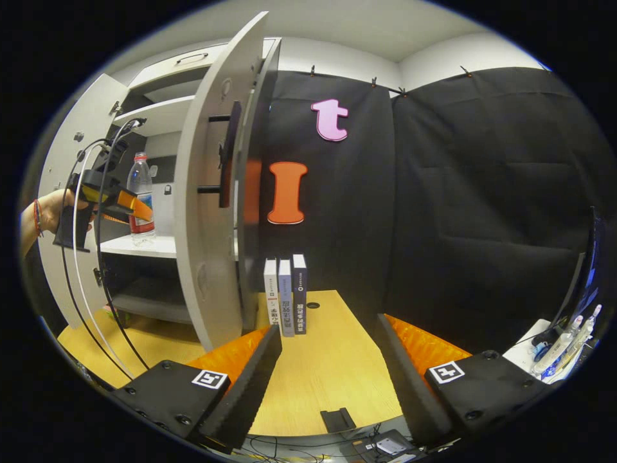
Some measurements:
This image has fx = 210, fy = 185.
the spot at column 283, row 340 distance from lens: 602 mm
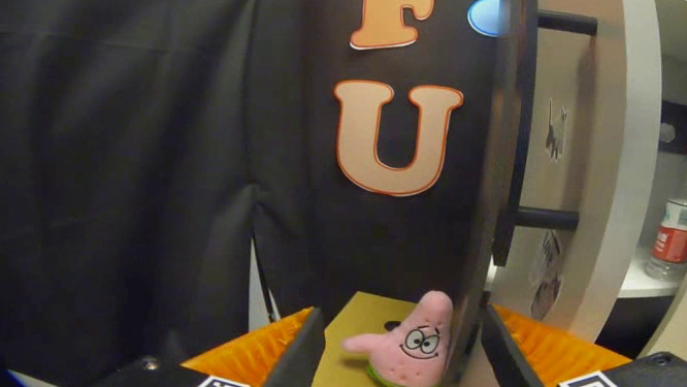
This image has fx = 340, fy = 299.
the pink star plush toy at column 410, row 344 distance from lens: 467 mm
